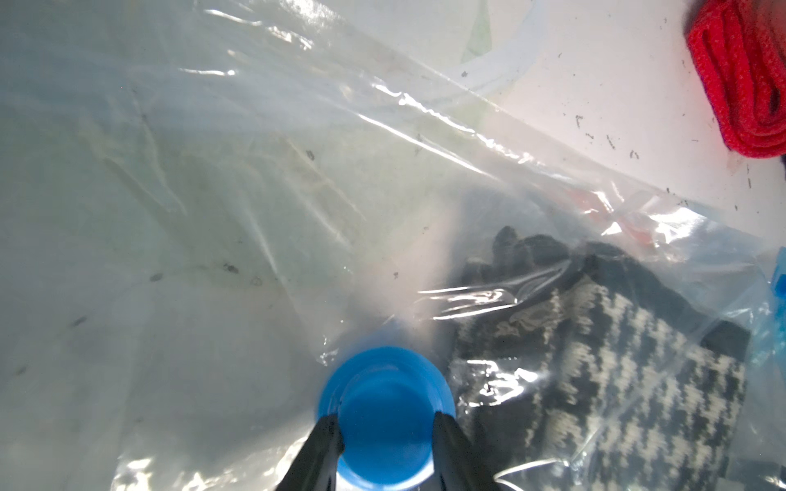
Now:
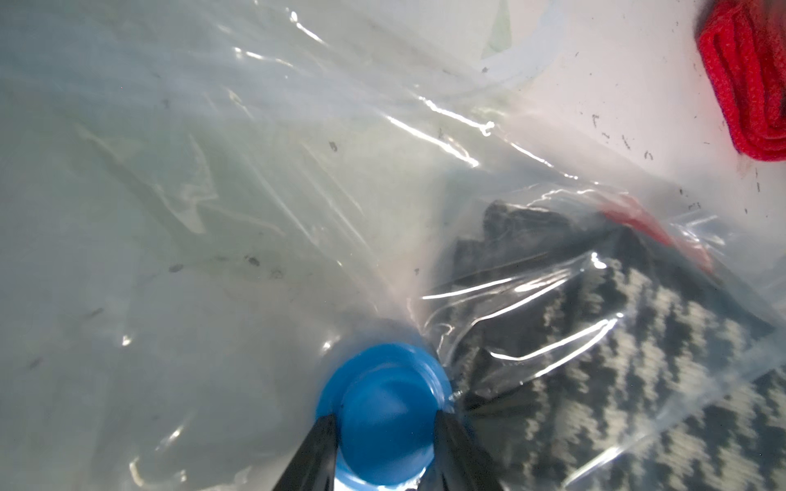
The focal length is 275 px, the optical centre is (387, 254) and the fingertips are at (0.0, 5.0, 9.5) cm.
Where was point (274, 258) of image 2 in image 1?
[253, 266]
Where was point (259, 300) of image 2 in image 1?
[242, 307]
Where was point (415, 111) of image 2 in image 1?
[393, 117]
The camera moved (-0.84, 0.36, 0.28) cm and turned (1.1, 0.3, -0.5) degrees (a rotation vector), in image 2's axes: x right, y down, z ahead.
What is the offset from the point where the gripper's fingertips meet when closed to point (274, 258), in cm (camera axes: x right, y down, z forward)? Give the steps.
Match in image 1: (253, 266)
Lens distortion: small
With the camera's turn undone = (253, 266) rotated by (-1.1, -0.3, 0.5) degrees = (251, 270)
Parallax in x = 251 − 274 = -23 px
Pixels from centre = 251 − 387 = -136 px
Depth = (focal length × move right − pixels from centre × move ahead) / parallax = (275 × (-0.84) − (-136) × 0.28) / (-23) = (-231 − (-38.08)) / (-23) = -192.92 / (-23) = 8.4 cm
Right of the camera = (x − centre x) × depth / focal length = (274 − 387) × 8.4 / 275 = -3.5 cm
Down from the camera = (y − centre y) × depth / focal length = (258 − 254) × 8.4 / 275 = 0.1 cm
From the fingertips = (right, down, depth) − fingertips = (-3.5, 0.1, 8.4) − (0.0, 5.0, 9.5) = (-3.5, -4.9, -1.1) cm
Would closing now pinch that exact spot? no
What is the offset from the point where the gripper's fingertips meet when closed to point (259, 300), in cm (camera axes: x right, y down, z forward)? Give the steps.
Match in image 1: (242, 307)
Lens distortion: small
With the camera's turn undone = (242, 307) rotated by (-1.1, -0.3, 0.5) degrees = (239, 311)
Parallax in x = 239 − 259 = -20 px
Pixels from centre = 239 − 387 = -148 px
Depth = (focal length × move right − pixels from centre × move ahead) / parallax = (275 × (-0.84) − (-148) × 0.28) / (-20) = (-231 − (-41.44)) / (-20) = -189.56 / (-20) = 9.5 cm
Right of the camera = (x − centre x) × depth / focal length = (259 − 387) × 9.5 / 275 = -4.4 cm
Down from the camera = (y − centre y) × depth / focal length = (300 − 254) × 9.5 / 275 = 1.6 cm
From the fingertips = (right, down, depth) − fingertips = (-4.4, 1.6, 9.5) − (0.0, 5.0, 9.5) = (-4.4, -3.4, 0.0) cm
Would closing now pinch that exact spot? no
